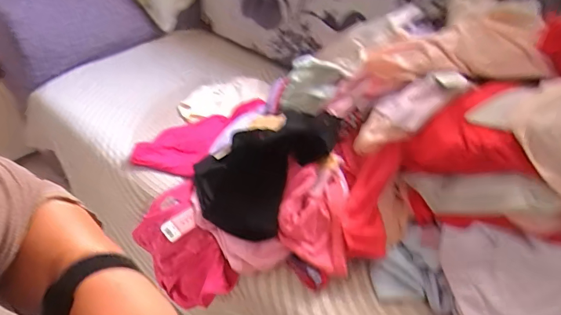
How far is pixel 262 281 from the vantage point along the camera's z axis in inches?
22.29

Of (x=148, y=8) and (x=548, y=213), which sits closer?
(x=548, y=213)

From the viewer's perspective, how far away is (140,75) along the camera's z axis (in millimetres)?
1025

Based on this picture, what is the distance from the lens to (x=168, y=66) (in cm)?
106.4

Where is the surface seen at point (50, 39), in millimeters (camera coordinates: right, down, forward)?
(-554, -284, 993)

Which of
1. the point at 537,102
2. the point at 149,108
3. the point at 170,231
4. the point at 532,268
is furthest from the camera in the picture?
the point at 149,108

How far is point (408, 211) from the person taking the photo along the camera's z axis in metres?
0.60

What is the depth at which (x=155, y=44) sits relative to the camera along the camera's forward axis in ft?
3.68

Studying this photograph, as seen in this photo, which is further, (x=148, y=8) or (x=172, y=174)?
(x=148, y=8)

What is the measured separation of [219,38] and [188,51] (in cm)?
9.6

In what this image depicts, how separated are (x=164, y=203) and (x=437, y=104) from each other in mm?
442

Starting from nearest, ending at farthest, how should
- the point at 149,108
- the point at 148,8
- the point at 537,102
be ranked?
the point at 537,102 → the point at 149,108 → the point at 148,8

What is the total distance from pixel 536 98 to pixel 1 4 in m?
1.07

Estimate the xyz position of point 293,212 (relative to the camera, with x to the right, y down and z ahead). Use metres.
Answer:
(0.018, 0.074, 0.554)

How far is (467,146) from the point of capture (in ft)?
1.77

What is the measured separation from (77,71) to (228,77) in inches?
14.39

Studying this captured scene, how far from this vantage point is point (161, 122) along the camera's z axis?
2.791 ft

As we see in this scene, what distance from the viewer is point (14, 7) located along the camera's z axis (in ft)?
3.05

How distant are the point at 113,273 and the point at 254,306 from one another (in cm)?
33.3

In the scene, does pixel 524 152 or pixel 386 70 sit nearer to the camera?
pixel 524 152

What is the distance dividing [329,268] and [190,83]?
62.8 centimetres

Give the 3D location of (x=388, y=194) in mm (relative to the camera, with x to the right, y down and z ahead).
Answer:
(161, 56, 615)

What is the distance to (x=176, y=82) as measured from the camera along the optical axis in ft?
3.30
